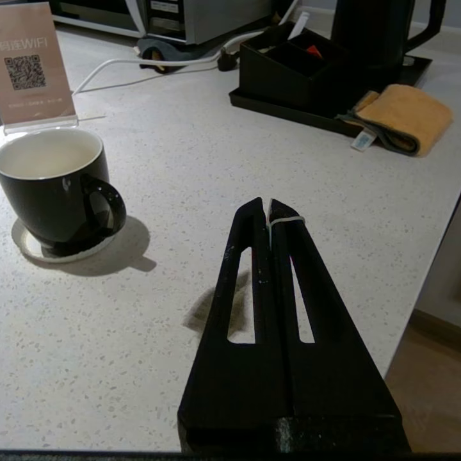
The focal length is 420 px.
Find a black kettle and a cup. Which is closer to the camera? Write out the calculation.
Black kettle: pixel (371, 26), depth ≈ 66.6 cm
Cup: pixel (66, 200), depth ≈ 34.8 cm
Compare the depths: 34.8 < 66.6
Answer: cup
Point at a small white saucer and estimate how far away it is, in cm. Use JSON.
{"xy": [29, 245], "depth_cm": 40.7}
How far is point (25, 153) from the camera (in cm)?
37.6
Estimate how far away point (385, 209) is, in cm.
45.9
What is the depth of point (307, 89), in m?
0.58
